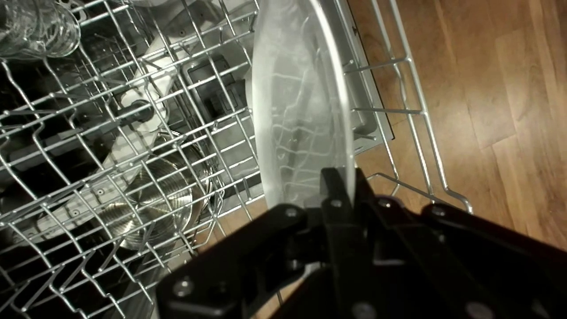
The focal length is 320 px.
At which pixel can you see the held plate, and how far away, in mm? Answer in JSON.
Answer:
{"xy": [305, 115], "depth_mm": 208}

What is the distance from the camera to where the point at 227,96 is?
0.391 metres

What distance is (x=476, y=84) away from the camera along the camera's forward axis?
1.105 m

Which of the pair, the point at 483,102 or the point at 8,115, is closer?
the point at 8,115

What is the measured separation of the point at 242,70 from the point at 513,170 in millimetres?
1199

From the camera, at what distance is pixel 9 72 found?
36.1 cm

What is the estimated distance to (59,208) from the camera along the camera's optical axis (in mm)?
421

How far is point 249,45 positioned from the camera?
0.402 metres

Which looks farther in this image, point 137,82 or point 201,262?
point 137,82

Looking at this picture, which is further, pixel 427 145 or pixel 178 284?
pixel 427 145

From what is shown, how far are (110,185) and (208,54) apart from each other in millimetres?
216

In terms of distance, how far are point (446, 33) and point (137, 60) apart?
1009mm

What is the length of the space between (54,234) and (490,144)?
1.275 meters

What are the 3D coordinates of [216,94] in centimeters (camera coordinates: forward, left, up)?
(40.3, 8.6, 8.1)

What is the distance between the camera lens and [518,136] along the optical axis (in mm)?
1168

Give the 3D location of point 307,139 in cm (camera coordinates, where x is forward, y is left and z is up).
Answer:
(21.1, -1.4, 1.3)

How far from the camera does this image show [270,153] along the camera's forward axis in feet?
0.863

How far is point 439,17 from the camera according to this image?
40.99 inches
